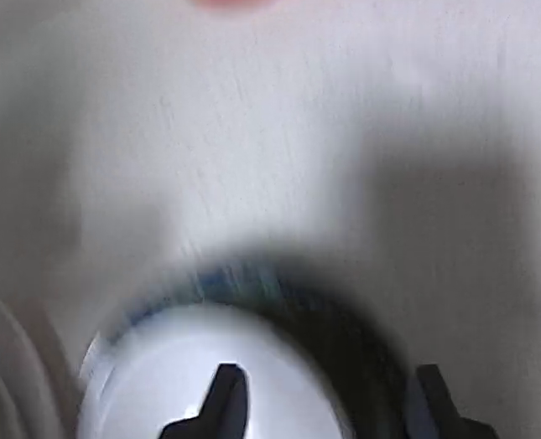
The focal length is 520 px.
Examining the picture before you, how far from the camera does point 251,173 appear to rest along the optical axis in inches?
9.79

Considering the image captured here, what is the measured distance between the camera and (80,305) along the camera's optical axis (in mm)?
268

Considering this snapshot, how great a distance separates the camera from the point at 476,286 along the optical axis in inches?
7.25

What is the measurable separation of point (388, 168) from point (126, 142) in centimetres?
16.0

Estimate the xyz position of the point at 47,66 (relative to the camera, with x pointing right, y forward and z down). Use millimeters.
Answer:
(-183, 378, -125)

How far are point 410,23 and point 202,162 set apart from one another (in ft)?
0.42

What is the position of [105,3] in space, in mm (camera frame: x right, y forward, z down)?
(-136, 374, -173)

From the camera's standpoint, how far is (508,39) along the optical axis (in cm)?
21.6

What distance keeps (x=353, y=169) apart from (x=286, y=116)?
0.161 feet

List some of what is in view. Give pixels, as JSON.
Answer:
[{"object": "dark bowl", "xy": [382, 422]}]

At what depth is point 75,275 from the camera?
27.8cm

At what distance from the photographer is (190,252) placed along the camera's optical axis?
24.7 cm

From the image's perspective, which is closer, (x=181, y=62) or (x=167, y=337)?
(x=167, y=337)

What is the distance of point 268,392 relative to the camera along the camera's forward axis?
158 mm

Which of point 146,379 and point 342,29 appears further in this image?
point 342,29

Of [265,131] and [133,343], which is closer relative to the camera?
[133,343]

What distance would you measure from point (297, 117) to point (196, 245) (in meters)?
0.08

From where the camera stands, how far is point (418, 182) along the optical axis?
0.689ft
